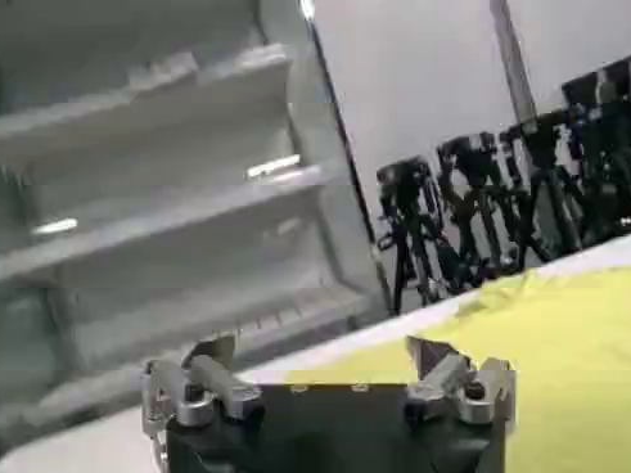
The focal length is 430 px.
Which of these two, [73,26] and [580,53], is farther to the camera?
[580,53]

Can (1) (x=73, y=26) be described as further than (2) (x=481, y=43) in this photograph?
No

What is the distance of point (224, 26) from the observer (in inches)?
55.61

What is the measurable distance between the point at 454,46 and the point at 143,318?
1.666m

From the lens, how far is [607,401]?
347mm

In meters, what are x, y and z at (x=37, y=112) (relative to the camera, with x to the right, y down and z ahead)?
(-0.756, -0.337, 1.114)

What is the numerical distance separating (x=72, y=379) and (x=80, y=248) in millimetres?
336

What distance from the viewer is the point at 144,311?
138.7 centimetres

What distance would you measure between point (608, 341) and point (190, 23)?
1434 mm

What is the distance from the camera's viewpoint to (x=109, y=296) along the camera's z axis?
136.6cm

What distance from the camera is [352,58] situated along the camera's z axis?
1745 mm

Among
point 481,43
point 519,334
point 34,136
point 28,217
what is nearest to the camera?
point 519,334

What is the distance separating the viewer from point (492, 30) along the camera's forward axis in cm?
190.1

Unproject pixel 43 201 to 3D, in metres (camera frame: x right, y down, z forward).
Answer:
(-0.895, -0.116, 1.344)

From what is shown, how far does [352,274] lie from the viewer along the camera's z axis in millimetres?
1273

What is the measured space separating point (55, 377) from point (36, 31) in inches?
40.54

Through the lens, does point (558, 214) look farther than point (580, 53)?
No

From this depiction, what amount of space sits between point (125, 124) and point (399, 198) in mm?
901

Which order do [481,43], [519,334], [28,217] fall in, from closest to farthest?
1. [519,334]
2. [28,217]
3. [481,43]

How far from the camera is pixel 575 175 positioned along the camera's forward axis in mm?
1499

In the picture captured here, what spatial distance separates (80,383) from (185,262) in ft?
1.698

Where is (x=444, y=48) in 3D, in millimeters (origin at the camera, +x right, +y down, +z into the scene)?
(547, -805, 1845)

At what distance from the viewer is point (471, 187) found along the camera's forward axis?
1467mm
